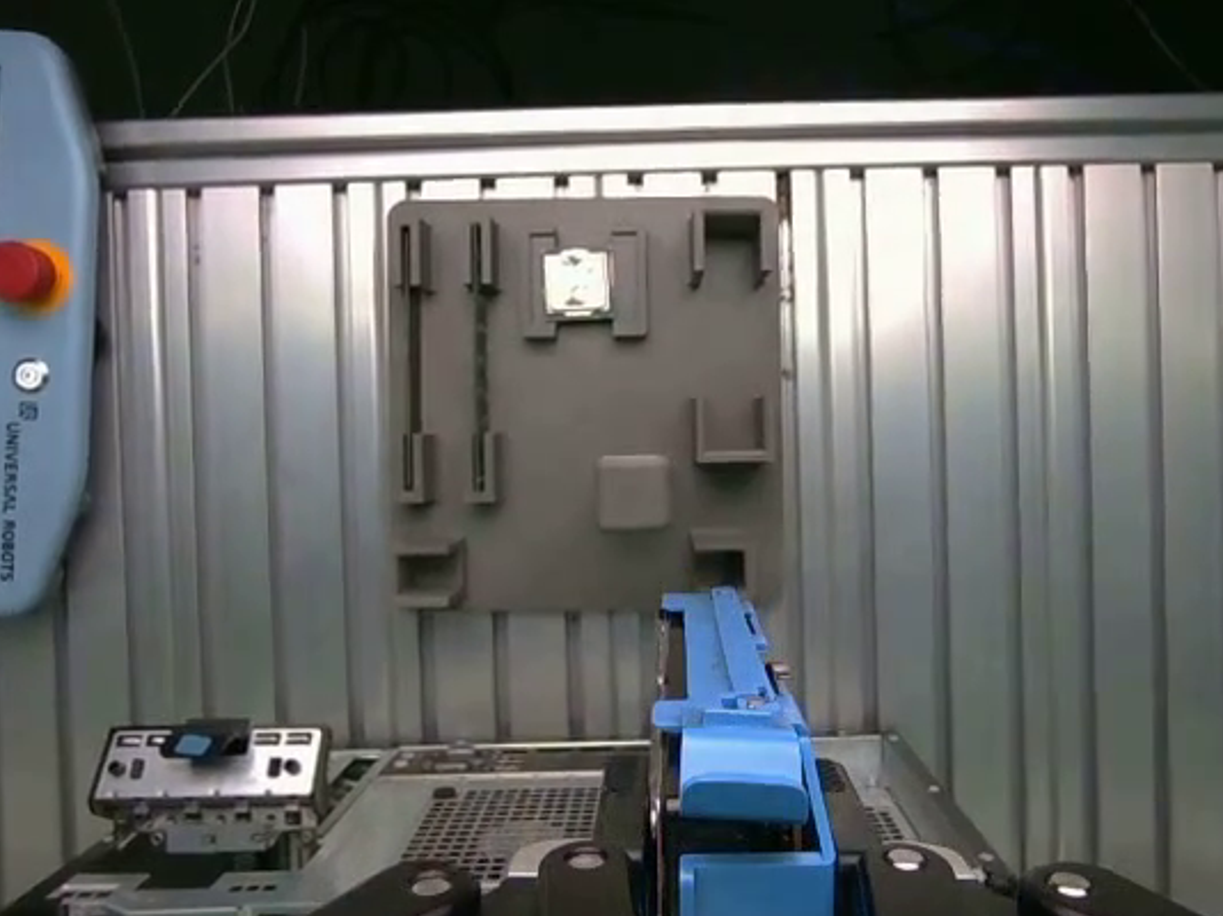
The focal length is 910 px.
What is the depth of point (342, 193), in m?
0.489
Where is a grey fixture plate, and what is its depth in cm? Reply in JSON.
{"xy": [585, 401], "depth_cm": 47.8}
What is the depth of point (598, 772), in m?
0.435
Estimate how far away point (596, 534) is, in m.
0.481
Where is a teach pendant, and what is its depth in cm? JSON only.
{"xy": [10, 324], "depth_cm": 44.9}
